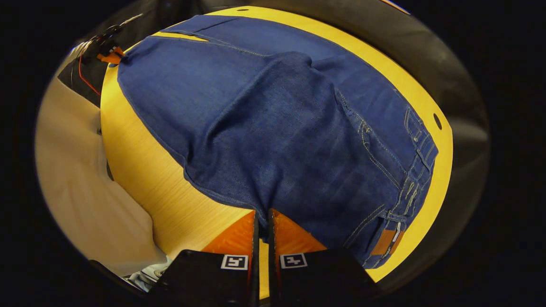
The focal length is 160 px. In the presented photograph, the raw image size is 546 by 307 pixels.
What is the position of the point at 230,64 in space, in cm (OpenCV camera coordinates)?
(-5.8, -14.2, 17.4)

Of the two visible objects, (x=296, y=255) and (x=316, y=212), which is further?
(x=316, y=212)

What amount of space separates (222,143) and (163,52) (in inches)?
10.53

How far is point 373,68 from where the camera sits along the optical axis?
21.3cm

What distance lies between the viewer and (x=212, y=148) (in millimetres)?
151

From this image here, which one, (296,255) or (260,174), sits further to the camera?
(260,174)

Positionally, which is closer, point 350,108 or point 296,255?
point 296,255

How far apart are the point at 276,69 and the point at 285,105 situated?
2.53 inches

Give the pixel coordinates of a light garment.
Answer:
(77,189)

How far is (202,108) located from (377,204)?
24.9 cm

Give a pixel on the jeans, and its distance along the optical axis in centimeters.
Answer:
[290,132], 15.9 centimeters

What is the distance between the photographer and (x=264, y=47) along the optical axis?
190 mm

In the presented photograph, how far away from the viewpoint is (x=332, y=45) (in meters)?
0.212

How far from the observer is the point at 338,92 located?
175mm

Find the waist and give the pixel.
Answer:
[413,166]

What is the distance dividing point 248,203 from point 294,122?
0.105m

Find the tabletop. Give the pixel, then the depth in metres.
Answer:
(148,166), 0.146 metres

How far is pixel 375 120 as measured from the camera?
178 mm

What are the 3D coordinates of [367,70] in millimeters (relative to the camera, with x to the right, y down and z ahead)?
(189, -179, 208)

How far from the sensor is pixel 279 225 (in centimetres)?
10.9

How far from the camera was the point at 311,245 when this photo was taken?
0.260ft
